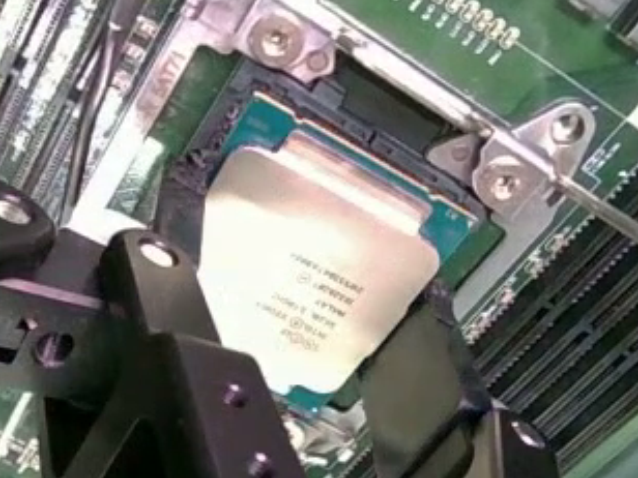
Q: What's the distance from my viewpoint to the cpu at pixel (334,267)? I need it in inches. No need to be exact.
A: Maybe 6 inches.
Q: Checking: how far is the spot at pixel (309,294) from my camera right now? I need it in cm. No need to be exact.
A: I'd estimate 15 centimetres.
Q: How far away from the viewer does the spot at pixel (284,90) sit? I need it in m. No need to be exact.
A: The spot at pixel (284,90) sits about 0.14 metres away.
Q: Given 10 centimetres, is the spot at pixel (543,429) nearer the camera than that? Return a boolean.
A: false
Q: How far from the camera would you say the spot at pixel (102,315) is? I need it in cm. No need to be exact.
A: Estimated at 10 centimetres.
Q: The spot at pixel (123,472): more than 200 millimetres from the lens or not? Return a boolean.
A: false
